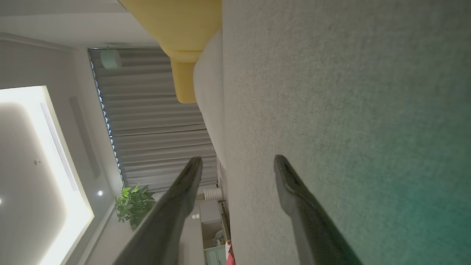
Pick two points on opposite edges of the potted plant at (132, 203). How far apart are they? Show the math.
Physical size ≈ 73.8 cm
Opposite edges: (119, 221), (145, 186)
Size in the image = √((145 − 119)² + (221 − 186)²) = 44 px
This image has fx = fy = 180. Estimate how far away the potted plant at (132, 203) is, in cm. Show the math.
Distance = focal length × physical size ÷ size in the image = 180 × 73.8 ÷ 44 = 301.9 cm
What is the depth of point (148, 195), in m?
3.365
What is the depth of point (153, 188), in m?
4.149
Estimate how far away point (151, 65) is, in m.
3.336
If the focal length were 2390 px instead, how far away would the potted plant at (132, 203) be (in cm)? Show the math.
Distance = focal length × physical size ÷ size in the image = 2390 × 73.8 ÷ 44 = 4008.7 cm
